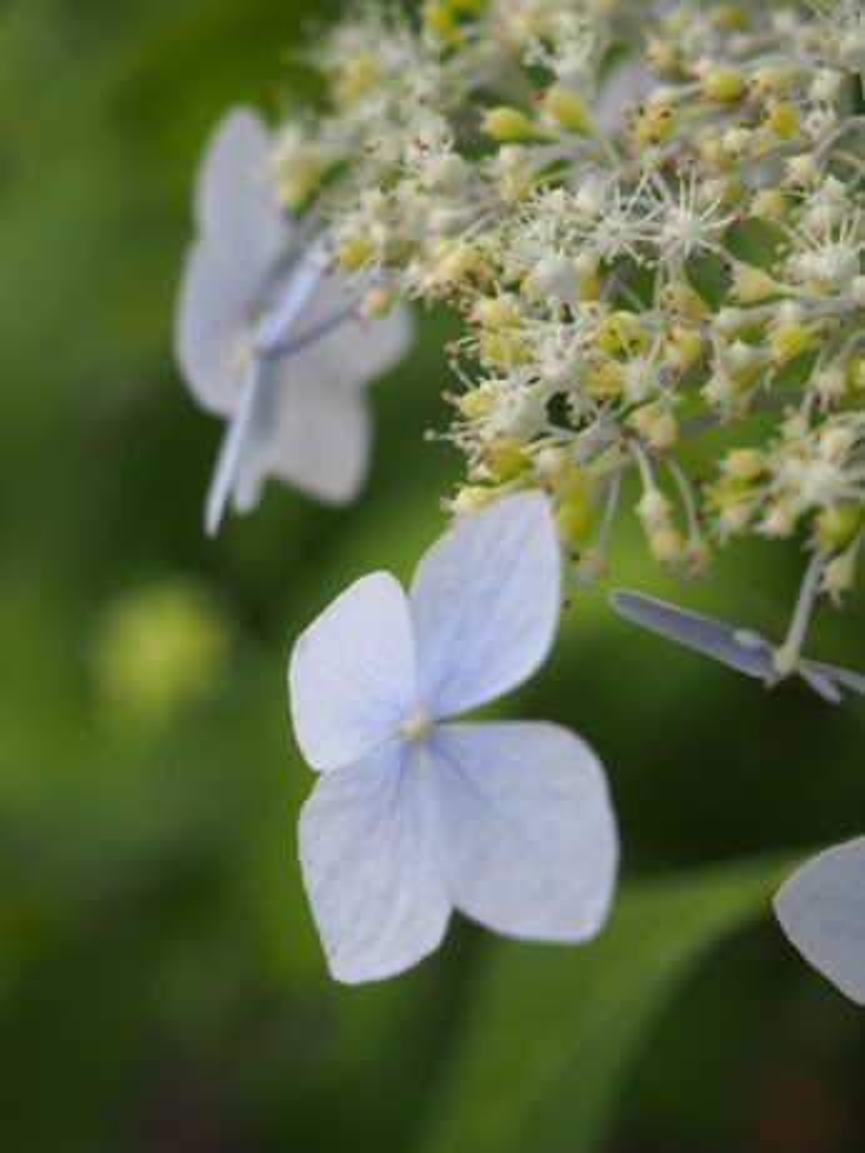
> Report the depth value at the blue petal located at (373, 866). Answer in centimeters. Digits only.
21.1
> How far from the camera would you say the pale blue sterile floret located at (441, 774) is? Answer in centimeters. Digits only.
20.9
